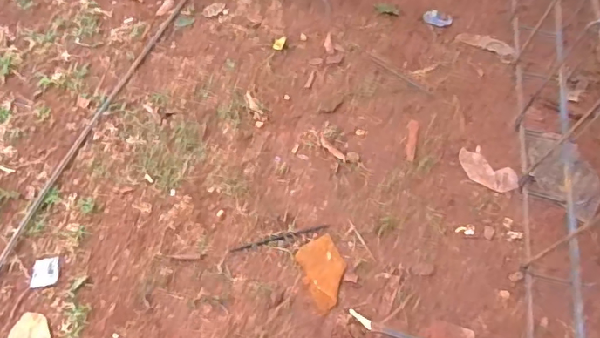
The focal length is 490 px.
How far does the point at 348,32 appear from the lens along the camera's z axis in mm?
1274

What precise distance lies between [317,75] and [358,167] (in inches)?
10.94

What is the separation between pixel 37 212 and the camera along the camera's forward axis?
945mm

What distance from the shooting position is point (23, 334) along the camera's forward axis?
81.7cm

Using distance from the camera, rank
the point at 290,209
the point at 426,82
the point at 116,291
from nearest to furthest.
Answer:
the point at 116,291 → the point at 290,209 → the point at 426,82

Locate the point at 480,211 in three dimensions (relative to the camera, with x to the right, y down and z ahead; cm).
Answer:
(36.5, 8.5, 99.4)

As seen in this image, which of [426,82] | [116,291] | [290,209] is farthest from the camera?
[426,82]

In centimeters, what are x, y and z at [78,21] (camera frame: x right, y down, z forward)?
(-56.2, -37.6, 125.4)

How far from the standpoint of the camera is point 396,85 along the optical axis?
46.30 inches

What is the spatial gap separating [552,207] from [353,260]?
1.342ft

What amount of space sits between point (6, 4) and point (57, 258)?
2.496 ft

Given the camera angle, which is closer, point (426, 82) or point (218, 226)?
point (218, 226)

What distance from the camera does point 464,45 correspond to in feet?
4.187

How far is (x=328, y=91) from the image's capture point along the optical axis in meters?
1.155

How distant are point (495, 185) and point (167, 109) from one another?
0.726 metres

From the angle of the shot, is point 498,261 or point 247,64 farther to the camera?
point 247,64

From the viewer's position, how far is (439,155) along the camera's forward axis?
1.064 meters

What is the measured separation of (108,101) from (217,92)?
0.242 meters

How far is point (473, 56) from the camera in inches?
49.01

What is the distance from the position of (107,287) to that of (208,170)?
0.293m

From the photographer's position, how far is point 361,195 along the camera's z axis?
1.003 meters

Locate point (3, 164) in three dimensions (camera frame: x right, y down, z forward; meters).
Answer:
(-0.604, -0.010, 1.004)

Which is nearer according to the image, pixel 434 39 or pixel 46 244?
pixel 46 244
